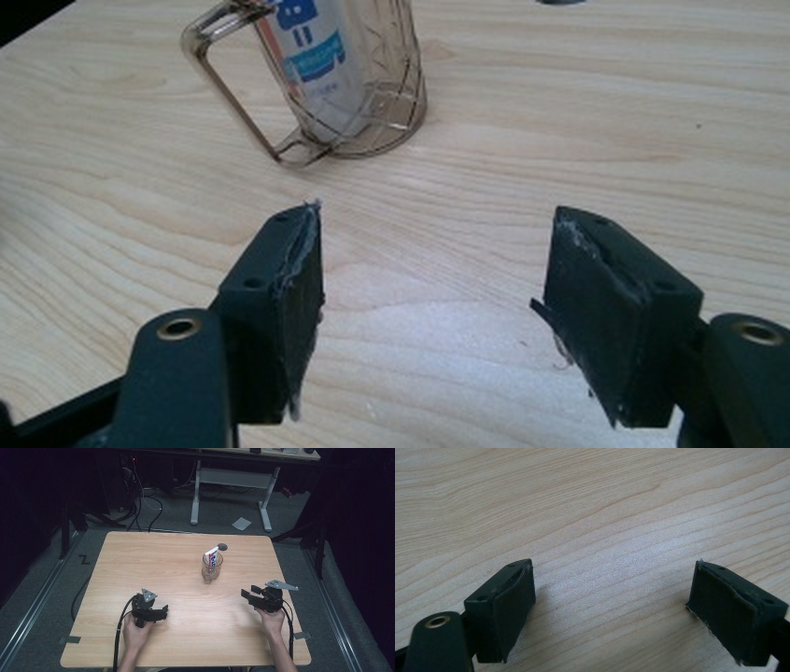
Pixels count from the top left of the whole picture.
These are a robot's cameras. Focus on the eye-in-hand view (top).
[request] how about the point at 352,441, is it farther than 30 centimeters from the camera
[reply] no
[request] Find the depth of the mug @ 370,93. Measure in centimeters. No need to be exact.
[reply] 22
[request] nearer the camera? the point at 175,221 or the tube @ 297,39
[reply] tube @ 297,39
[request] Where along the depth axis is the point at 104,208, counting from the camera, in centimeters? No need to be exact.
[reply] 27
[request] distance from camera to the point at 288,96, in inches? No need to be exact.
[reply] 9
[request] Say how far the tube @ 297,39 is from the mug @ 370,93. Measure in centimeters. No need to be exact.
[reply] 4
